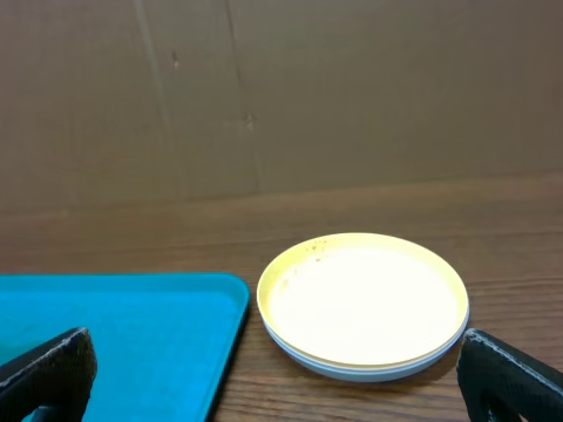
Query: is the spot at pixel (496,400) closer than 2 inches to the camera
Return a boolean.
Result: false
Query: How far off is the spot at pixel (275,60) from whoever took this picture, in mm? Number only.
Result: 553
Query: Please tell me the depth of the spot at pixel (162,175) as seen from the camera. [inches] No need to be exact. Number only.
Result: 26
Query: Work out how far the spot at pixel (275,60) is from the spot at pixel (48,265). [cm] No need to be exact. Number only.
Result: 44
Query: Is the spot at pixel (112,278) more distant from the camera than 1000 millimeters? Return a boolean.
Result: false
